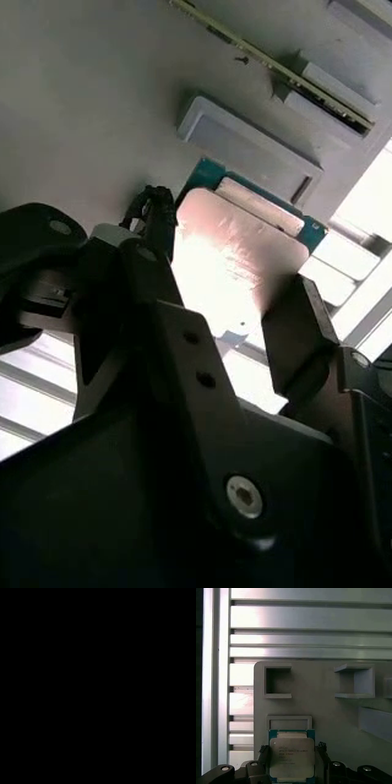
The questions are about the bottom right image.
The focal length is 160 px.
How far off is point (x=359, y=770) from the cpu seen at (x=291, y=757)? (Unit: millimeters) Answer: 63 mm
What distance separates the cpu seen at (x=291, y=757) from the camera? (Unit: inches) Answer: 6.0 in
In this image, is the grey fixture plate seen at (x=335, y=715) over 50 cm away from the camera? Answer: No
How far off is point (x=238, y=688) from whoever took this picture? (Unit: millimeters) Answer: 218 mm
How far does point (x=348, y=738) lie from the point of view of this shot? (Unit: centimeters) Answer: 22.3 cm
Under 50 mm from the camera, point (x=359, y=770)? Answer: No
